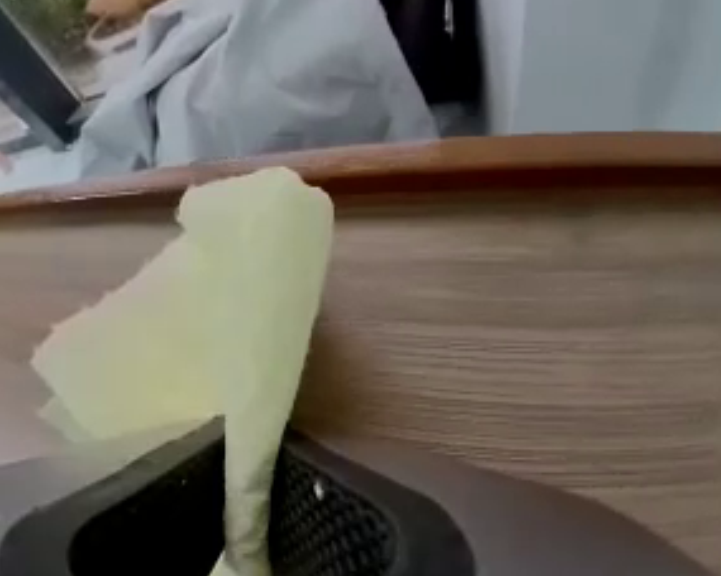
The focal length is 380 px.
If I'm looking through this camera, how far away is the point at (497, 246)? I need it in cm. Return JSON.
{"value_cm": 11.9}
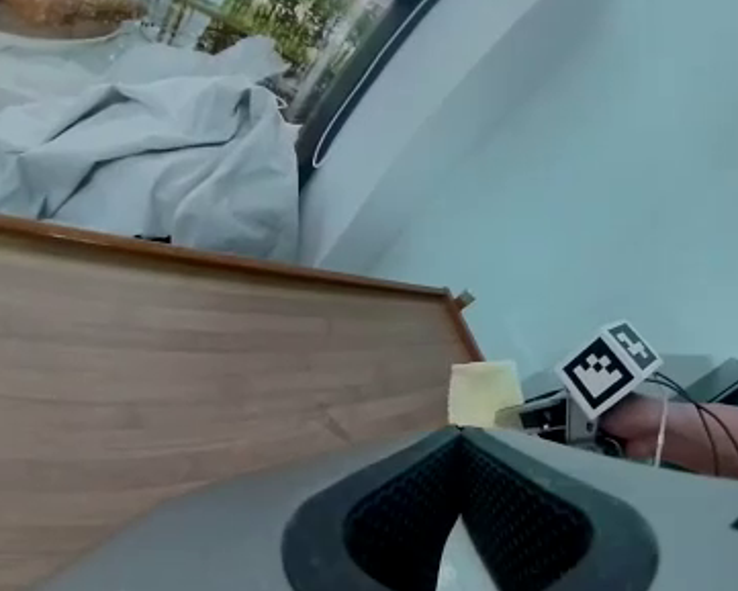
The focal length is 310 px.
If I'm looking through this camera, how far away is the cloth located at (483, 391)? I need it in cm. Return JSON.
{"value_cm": 36.6}
